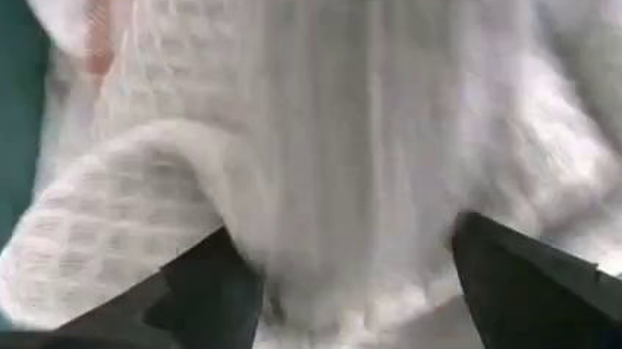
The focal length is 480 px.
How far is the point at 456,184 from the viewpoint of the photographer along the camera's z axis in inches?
4.16

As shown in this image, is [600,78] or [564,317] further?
[600,78]

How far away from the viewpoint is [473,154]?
106 millimetres

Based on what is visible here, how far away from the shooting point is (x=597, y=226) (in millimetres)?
115

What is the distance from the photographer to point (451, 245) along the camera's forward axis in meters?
0.106

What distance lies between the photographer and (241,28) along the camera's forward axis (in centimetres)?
10.5

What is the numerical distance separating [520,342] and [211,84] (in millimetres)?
80

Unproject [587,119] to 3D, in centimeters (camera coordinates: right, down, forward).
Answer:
(6.9, -1.4, 11.6)

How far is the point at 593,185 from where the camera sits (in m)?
0.115

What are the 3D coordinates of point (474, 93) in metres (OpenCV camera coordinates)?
(0.037, -0.019, 0.106)

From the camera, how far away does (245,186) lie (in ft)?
0.335

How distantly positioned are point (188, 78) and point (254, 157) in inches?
0.95

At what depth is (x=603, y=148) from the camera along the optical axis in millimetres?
116

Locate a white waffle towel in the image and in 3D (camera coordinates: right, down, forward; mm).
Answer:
[346,104], at (8, -15, 105)

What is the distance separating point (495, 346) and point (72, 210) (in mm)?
94

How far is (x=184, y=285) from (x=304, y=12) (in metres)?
0.065
